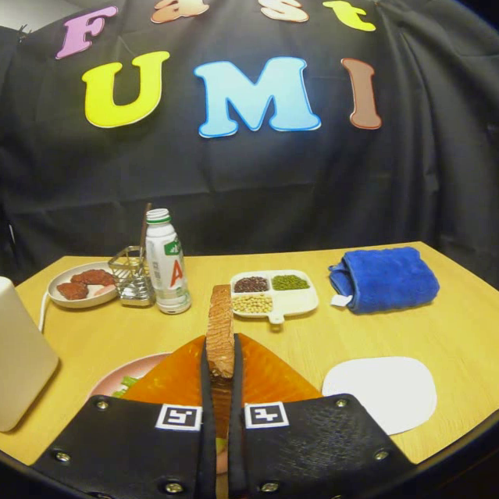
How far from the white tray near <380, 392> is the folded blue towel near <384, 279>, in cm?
About 22.1 centimeters, straight-line.
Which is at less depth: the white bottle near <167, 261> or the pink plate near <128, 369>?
The pink plate is closer to the camera.
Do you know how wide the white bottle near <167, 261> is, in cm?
About 6.2 centimeters, judging by the image.
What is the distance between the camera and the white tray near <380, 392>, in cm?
Looks like 19.9 centimeters.
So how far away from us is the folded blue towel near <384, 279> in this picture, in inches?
The camera is 14.2 inches from the folded blue towel near <384, 279>.
